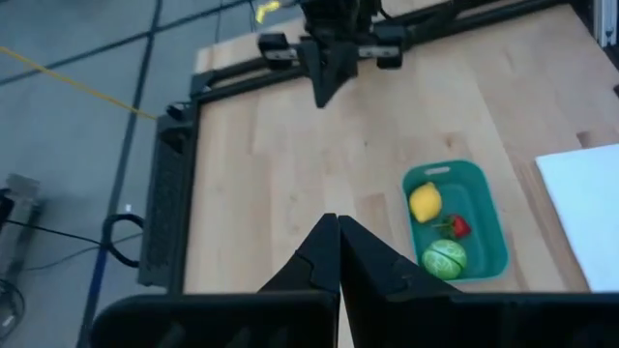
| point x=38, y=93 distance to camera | 2.44 m |
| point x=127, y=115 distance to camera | 2.02 m |
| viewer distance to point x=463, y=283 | 0.40 m |
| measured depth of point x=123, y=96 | 2.12 m |
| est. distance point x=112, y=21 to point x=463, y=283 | 3.21 m |
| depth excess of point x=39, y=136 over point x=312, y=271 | 2.13 m |
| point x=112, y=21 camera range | 2.59 m |
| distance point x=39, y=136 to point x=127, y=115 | 0.76 m |
